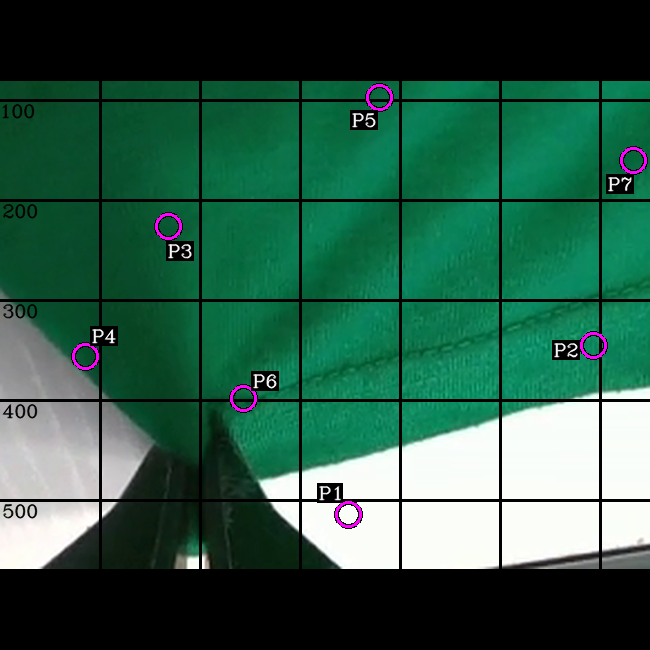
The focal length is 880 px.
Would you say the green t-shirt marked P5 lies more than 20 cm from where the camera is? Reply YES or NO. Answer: NO.
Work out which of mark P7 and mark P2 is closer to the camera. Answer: Mark P7.
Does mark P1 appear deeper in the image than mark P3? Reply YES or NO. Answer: YES.
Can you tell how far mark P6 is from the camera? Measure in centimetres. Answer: ~14.1 cm.
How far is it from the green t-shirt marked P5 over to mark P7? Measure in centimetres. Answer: ~3.7 cm.
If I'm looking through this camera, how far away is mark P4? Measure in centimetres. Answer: ~12.9 cm.
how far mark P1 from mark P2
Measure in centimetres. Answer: ~5.6 cm.
